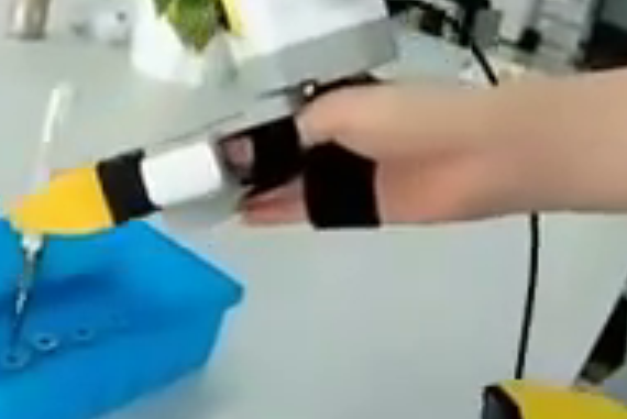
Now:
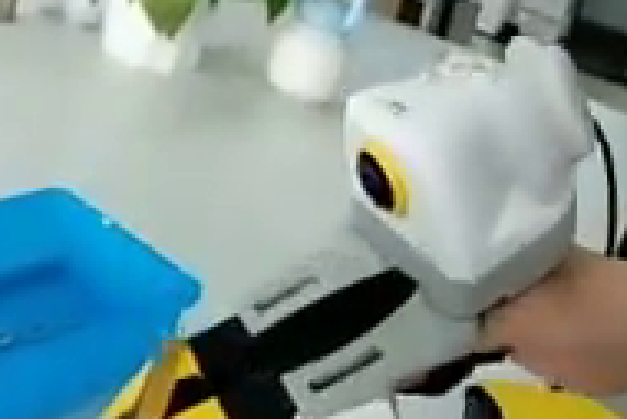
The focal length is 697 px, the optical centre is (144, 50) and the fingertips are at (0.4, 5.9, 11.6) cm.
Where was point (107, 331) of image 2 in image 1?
[151, 334]
